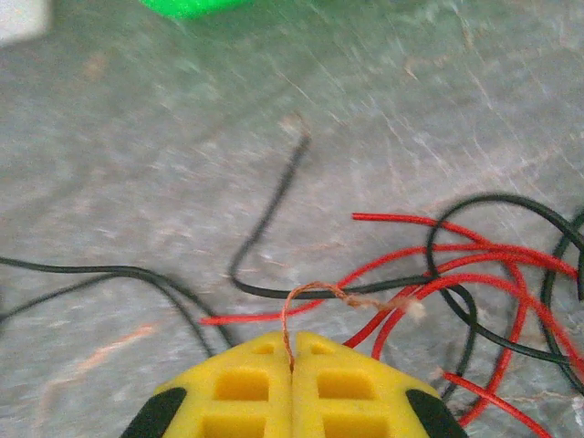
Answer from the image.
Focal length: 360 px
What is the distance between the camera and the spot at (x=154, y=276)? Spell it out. eight inches
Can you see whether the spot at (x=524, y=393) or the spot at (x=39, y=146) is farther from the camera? the spot at (x=39, y=146)
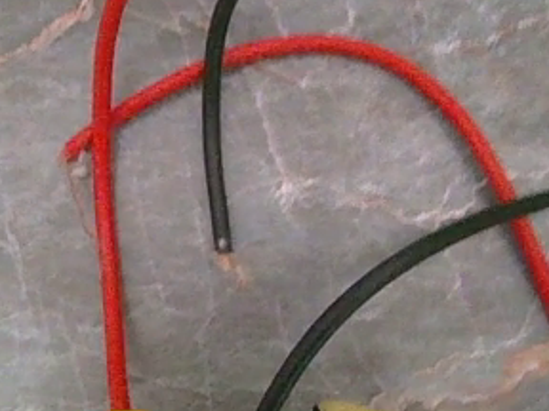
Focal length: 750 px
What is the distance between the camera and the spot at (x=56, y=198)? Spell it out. five inches
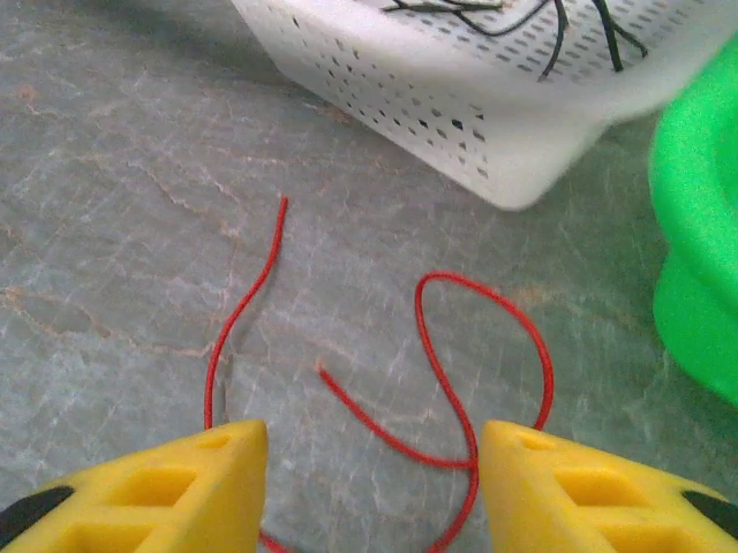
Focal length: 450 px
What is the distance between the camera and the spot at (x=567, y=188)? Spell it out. nine inches
